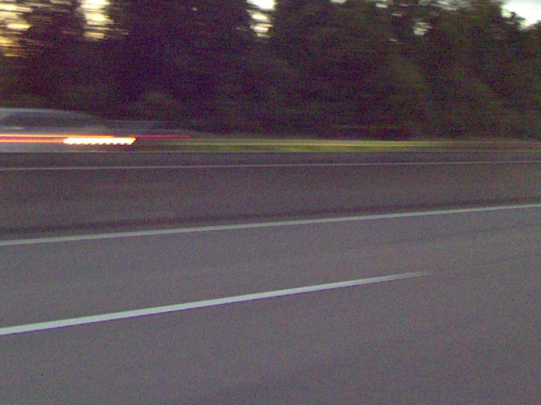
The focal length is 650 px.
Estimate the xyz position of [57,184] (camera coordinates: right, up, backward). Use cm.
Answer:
(-300, 24, -895)

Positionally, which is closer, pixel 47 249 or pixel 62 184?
pixel 47 249

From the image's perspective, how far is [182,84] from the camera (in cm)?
3957

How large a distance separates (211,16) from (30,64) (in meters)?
11.8

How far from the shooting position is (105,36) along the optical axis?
37768mm

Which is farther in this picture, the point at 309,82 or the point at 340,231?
the point at 309,82

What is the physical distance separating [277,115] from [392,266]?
34.7 metres

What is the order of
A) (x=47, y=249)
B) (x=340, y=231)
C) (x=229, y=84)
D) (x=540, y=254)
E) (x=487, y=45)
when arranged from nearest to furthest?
(x=47, y=249) < (x=540, y=254) < (x=340, y=231) < (x=229, y=84) < (x=487, y=45)

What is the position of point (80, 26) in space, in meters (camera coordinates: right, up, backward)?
(-11.83, 10.50, -38.95)

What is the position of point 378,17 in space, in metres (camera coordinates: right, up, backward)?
(8.93, 14.88, -54.04)

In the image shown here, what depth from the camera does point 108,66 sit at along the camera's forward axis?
3762 centimetres

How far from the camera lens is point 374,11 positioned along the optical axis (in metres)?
55.1

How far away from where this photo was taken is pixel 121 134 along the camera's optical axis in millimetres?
15561

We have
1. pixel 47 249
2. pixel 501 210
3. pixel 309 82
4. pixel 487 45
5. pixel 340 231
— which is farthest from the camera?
pixel 487 45

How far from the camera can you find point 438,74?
5856 centimetres

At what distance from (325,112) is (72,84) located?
57.2 feet

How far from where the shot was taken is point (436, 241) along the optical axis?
9047 millimetres

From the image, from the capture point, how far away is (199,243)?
839 centimetres

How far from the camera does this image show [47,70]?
37289 millimetres

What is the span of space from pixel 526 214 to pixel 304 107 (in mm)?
33447

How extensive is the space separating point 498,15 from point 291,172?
2227 inches

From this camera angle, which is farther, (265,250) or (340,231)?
(340,231)

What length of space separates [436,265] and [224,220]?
379 centimetres
